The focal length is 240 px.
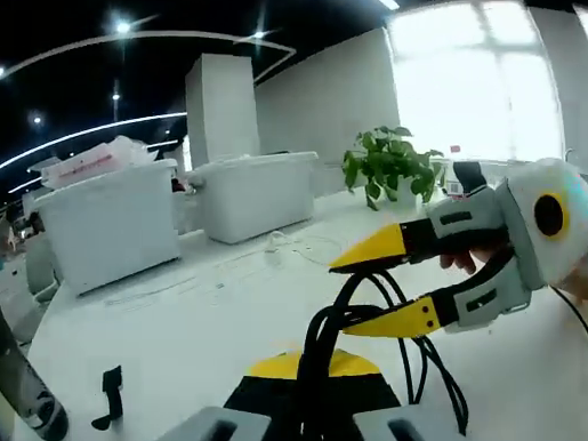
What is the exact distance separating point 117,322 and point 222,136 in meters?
2.723

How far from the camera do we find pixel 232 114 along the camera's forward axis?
2754 mm

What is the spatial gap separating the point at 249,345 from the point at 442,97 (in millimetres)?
2600

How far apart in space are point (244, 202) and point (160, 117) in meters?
5.052

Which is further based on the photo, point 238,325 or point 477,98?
point 477,98

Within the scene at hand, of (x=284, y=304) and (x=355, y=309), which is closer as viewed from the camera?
(x=355, y=309)

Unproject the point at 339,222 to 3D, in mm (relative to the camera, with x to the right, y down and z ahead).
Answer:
(152, 5, 791)

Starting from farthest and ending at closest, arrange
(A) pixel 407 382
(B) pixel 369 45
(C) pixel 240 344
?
(B) pixel 369 45 > (C) pixel 240 344 > (A) pixel 407 382

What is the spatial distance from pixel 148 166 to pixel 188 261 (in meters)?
0.277

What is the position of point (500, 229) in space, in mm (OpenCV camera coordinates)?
(141, 4, 120)

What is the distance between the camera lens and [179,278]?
0.504 meters

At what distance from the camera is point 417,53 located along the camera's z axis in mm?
1865

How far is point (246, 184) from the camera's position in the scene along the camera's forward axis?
0.675m

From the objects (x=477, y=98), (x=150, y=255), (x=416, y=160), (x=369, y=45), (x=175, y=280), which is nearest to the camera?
(x=175, y=280)

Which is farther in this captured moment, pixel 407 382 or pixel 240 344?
pixel 240 344

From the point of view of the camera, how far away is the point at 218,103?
103.32 inches

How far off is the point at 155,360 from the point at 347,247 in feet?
1.502

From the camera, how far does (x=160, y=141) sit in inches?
207.14

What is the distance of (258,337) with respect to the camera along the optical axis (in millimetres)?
282

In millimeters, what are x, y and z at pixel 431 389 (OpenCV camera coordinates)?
(124, 155, 154)

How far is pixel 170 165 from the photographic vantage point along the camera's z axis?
56.5 cm

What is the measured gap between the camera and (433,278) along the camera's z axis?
34.8 cm

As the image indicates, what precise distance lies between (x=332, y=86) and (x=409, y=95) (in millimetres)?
1090
